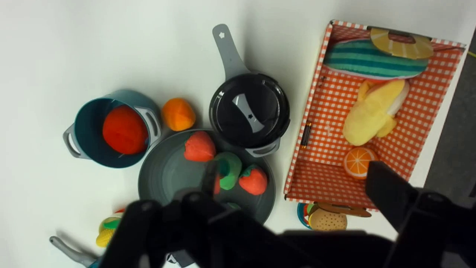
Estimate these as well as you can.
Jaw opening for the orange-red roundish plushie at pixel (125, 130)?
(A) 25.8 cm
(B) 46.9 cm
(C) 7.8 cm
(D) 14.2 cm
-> C
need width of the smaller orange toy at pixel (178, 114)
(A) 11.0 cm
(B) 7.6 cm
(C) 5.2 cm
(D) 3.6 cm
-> C
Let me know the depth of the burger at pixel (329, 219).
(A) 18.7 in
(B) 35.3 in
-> A
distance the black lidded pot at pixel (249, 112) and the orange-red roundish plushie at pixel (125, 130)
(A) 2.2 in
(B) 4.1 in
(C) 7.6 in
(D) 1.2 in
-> C
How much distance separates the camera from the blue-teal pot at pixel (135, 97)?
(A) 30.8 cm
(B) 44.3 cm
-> B
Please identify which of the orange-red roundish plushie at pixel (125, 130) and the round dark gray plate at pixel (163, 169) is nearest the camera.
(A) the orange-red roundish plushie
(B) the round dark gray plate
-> A
